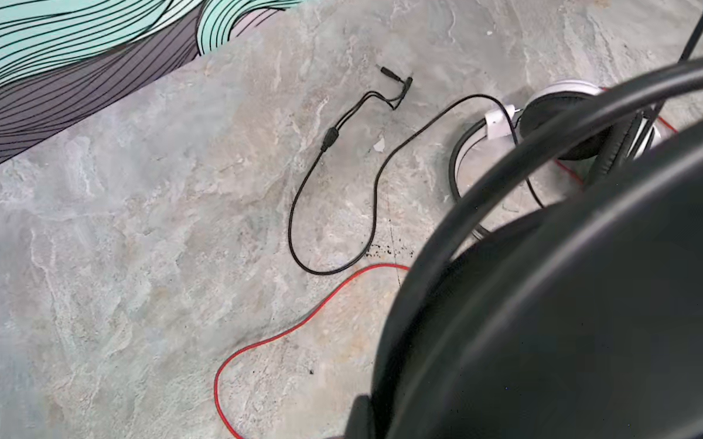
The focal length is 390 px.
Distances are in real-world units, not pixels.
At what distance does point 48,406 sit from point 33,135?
1.263 ft

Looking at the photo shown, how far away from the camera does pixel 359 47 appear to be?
1.966ft

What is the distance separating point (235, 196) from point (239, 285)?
0.375 feet

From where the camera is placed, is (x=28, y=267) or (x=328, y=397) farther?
(x=28, y=267)

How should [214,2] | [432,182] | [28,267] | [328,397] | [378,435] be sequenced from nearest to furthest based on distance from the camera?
1. [378,435]
2. [328,397]
3. [432,182]
4. [28,267]
5. [214,2]

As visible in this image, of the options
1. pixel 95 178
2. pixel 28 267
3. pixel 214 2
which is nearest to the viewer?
pixel 28 267

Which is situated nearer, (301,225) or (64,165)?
(301,225)

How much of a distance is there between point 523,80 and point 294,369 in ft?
1.505

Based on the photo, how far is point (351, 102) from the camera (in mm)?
560

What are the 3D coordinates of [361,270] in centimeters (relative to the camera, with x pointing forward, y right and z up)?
(46.0, 1.3, -5.4)

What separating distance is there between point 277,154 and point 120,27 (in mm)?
296

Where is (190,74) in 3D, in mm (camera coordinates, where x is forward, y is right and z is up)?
(628, -252, 215)

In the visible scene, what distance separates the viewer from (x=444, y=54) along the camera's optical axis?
0.569 meters

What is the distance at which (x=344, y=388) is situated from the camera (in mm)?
419

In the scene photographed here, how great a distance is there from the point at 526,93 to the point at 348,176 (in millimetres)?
269

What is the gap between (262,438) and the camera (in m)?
0.414

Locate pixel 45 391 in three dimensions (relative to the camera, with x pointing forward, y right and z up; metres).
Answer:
(0.469, -0.331, -0.173)

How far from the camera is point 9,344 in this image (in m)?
0.498

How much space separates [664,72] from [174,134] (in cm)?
61.2

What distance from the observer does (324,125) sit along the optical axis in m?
0.551

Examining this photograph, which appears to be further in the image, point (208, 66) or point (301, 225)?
point (208, 66)

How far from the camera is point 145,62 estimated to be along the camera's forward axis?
633mm

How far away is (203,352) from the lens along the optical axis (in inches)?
17.97
